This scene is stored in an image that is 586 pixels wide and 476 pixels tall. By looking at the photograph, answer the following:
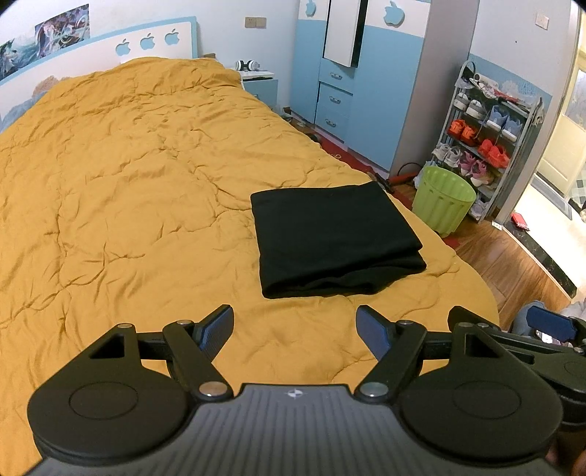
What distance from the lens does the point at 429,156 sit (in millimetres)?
1643

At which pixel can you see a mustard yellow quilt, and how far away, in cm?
(128, 190), 46.5 cm

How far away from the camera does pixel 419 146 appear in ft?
4.905

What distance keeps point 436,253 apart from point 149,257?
432mm

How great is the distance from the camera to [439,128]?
1464mm

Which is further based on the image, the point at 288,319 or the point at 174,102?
the point at 174,102

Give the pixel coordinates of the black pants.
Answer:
(335, 239)

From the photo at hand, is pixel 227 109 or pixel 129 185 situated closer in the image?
pixel 129 185

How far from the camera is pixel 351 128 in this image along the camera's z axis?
164.7 cm

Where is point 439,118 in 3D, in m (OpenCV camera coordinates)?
(0.879, -0.795, 1.404)

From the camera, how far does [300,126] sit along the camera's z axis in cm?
201.4

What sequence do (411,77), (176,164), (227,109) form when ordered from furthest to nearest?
(411,77), (227,109), (176,164)

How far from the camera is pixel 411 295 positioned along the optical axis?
0.332m

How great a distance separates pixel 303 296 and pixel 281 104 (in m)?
2.199

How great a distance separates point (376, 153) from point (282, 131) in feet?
3.413

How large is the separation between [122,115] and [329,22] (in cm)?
143.2

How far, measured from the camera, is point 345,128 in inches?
67.00

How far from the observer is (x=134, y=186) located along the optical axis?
474 millimetres

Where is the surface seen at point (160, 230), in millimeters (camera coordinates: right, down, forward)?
(-212, -27, 396)
